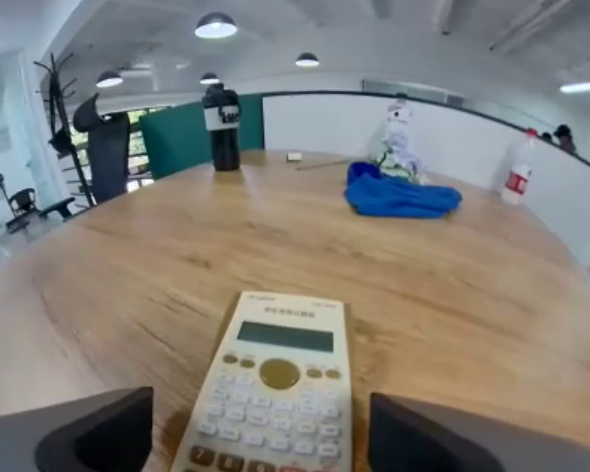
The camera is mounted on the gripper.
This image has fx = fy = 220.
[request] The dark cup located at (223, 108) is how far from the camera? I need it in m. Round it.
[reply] around 0.48 m
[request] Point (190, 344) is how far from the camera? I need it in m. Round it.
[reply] around 0.13 m
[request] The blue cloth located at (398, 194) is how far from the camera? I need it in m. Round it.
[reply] around 0.38 m
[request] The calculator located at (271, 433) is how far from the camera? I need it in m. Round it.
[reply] around 0.07 m
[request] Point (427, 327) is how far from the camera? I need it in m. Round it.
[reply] around 0.15 m
